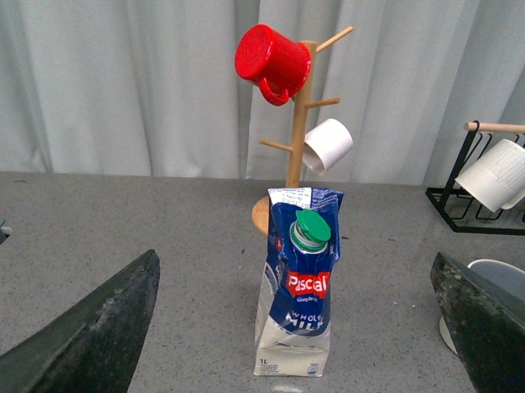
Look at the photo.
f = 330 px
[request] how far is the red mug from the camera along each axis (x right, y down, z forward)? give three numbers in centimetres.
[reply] (1.6, -16.2, 38.2)
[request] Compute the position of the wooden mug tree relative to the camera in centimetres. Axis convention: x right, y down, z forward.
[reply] (5.5, -14.4, 45.8)
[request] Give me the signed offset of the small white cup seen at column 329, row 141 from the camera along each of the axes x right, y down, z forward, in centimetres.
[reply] (10.4, -9.3, 50.6)
